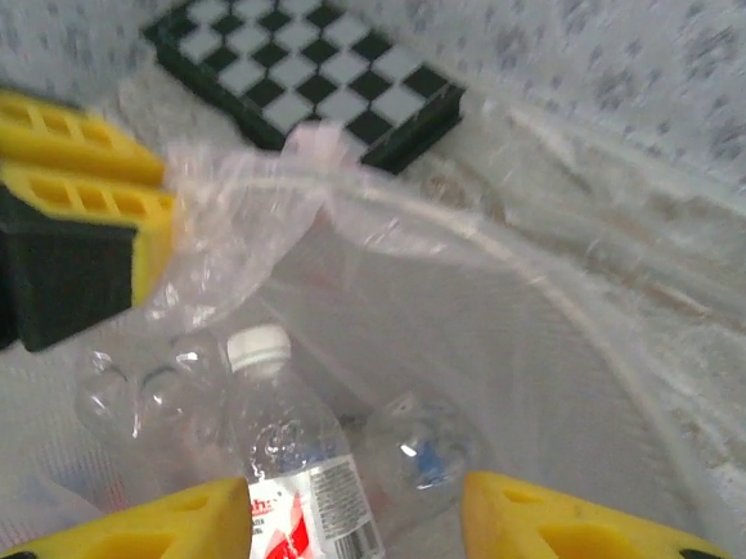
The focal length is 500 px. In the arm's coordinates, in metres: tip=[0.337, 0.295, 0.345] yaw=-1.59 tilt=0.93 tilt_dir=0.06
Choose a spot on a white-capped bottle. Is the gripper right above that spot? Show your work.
White-capped bottle: at (305, 503)
Going straight down, the gripper lands at: (400, 551)
Offset right in the picture ≈ -0.035 m
Offset up in the picture ≈ 0.014 m
Picture right, in the arm's axes = (cos(yaw), sin(yaw)) = (cos(-1.59), sin(-1.59)) = (-0.019, -1.000)
Picture up, in the arm's axes = (-sin(yaw), cos(yaw)) = (1.000, -0.019)
Move = offset right × picture right + offset up × picture up = -0.035 × (-0.019, -1.000) + 0.014 × (1.000, -0.019) = (0.015, 0.035) m
New position = tip + move = (0.337, 0.295) + (0.015, 0.035) = (0.352, 0.330) m
Length of the move = √(0.015² + 0.035²) = 0.038 m
Lined up (within 0.02 m)? 0.038 ≥ 0.02, so no
